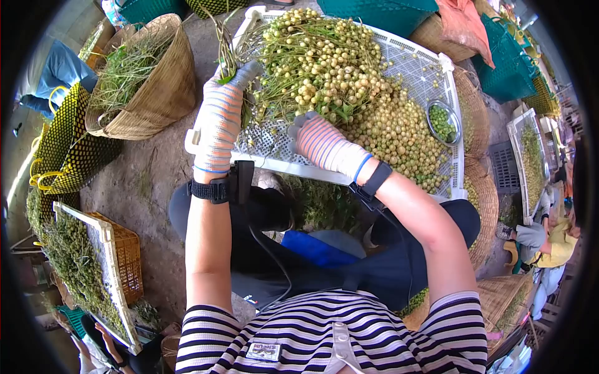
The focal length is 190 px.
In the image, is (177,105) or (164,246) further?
(164,246)

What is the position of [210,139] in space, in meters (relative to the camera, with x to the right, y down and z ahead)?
(-0.104, -0.054, 0.213)

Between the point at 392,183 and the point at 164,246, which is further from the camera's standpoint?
the point at 164,246

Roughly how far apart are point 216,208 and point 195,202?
32mm

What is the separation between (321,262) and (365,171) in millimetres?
335

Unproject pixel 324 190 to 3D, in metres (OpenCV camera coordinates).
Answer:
(0.105, 0.028, 0.723)

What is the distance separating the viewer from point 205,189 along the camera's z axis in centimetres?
22.9

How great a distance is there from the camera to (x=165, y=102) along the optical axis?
0.560 m

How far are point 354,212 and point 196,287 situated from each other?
0.638 metres

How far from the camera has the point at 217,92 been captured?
0.674 ft

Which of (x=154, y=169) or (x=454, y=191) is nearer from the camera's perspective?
(x=454, y=191)

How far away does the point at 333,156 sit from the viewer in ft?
1.099

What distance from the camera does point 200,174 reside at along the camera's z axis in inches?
8.97

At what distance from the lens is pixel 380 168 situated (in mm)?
293

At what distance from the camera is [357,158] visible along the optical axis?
32.5 cm

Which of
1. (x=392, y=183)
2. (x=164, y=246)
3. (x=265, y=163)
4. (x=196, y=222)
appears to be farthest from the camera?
(x=164, y=246)

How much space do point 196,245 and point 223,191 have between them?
0.092 metres

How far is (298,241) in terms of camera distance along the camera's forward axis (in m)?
0.545

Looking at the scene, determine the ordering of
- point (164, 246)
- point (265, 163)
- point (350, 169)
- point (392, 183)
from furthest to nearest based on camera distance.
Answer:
1. point (164, 246)
2. point (265, 163)
3. point (350, 169)
4. point (392, 183)

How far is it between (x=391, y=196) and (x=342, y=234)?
1.030ft

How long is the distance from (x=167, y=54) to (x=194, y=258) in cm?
63.5

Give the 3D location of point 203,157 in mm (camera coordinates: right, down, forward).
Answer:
(-117, -32, 221)

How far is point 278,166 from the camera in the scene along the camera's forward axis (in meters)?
0.420
